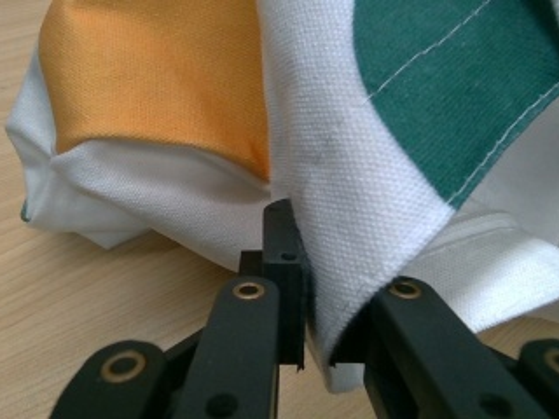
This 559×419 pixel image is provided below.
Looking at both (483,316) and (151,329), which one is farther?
(151,329)

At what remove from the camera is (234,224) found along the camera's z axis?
0.14 meters

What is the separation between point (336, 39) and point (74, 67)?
0.302 ft

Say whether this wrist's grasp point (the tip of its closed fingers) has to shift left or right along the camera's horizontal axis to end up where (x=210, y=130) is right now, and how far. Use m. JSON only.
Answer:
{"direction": "left", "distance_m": 0.030}

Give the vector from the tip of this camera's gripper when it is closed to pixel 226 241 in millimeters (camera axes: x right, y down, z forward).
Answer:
(-26, 5, 24)

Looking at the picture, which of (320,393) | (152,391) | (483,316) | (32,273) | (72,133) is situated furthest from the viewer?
(32,273)

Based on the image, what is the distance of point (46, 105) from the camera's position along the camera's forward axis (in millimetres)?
139

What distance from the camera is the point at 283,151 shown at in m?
0.10

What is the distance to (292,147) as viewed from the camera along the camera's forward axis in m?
0.09

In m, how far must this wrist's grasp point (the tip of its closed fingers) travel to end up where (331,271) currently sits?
0.03

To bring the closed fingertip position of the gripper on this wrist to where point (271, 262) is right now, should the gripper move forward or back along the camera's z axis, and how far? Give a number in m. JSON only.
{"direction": "back", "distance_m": 0.035}

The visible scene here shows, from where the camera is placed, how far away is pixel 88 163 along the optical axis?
0.416 ft

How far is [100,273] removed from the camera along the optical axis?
19.6cm

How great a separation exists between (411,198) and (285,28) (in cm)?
4.7

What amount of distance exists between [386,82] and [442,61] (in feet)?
0.04

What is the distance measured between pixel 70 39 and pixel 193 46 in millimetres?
41

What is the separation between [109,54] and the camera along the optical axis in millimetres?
126

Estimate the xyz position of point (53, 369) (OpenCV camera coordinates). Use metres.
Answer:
(-0.103, 0.072, 0.166)

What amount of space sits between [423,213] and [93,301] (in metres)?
0.17

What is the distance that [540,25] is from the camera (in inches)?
3.09

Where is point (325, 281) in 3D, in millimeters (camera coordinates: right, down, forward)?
(10, 15, 81)

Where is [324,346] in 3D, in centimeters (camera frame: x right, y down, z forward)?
(0.9, 2.9, 8.0)

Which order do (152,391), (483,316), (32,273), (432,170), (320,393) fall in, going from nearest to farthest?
1. (152,391)
2. (432,170)
3. (483,316)
4. (320,393)
5. (32,273)

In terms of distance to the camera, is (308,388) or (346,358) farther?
(308,388)

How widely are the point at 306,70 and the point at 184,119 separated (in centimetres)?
6.0

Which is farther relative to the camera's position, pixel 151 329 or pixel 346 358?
pixel 151 329

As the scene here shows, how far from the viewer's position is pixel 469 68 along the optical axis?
7.8 cm
